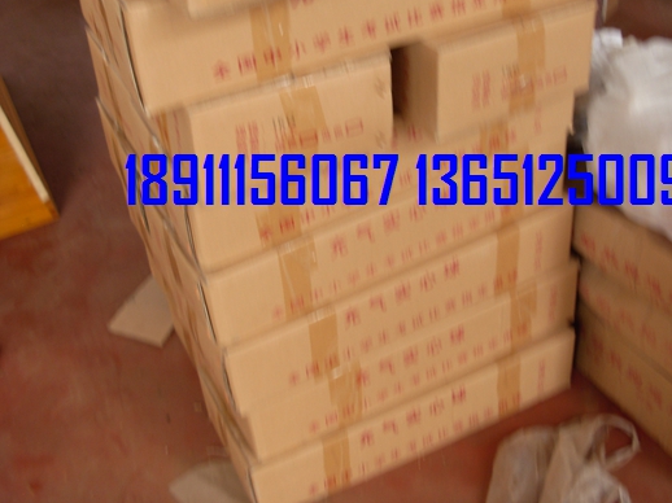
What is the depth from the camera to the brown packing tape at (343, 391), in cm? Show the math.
Opposite edges: (345, 369), (355, 421)
Real size across the line of sight ≈ 9.3 cm
Apparent size = √((355 - 345)² + (421 - 369)²) = 53 px
Focal length ≈ 940 px
Distance = focal length · real size / apparent size = 940 · 9.3 / 53 = 164.9 cm
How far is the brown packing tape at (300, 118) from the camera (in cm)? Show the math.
Opposite edges: (300, 86), (309, 150)
Real size across the line of sight ≈ 8.9 cm
Apparent size = √((309 - 300)² + (150 - 86)²) = 65 px
Distance = focal length · real size / apparent size = 940 · 8.9 / 65 = 128.7 cm
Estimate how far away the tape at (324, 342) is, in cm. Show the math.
Opposite edges: (321, 309), (326, 374)
Real size across the line of sight ≈ 10.8 cm
Apparent size = √((326 - 321)² + (374 - 309)²) = 65 px
Distance = focal length · real size / apparent size = 940 · 10.8 / 65 = 156.2 cm
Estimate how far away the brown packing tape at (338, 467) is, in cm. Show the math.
Opposite edges: (335, 435), (338, 490)
Real size across the line of sight ≈ 10.1 cm
Apparent size = √((338 - 335)² + (490 - 435)²) = 55 px
Distance = focal length · real size / apparent size = 940 · 10.1 / 55 = 172.6 cm
